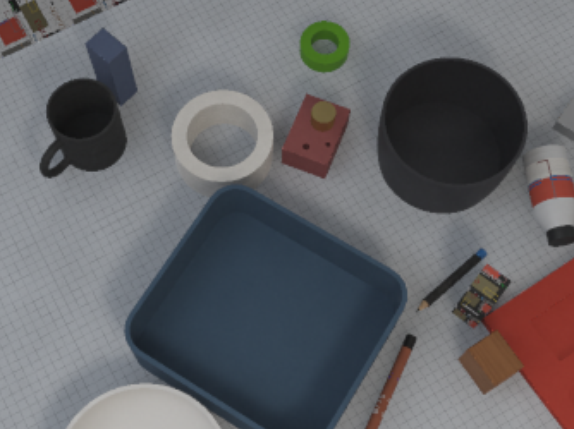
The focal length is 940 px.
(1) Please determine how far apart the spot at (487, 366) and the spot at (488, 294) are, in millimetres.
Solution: Roughly 74 millimeters
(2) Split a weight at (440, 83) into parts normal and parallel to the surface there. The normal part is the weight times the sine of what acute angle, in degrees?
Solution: Roughly 4°
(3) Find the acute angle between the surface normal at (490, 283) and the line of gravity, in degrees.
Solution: Roughly 0°
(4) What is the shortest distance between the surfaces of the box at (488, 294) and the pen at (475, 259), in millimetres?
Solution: Roughly 14 millimeters
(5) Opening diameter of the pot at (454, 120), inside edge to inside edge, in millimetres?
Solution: Roughly 142 millimeters
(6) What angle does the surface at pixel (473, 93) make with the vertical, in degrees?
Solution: Roughly 5°
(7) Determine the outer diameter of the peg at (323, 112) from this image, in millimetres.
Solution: Roughly 26 millimeters
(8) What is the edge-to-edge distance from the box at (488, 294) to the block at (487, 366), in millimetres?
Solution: Roughly 17 millimeters
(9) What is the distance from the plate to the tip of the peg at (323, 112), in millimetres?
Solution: Roughly 21 millimeters
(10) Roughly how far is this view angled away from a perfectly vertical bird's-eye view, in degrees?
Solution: Roughly 22°
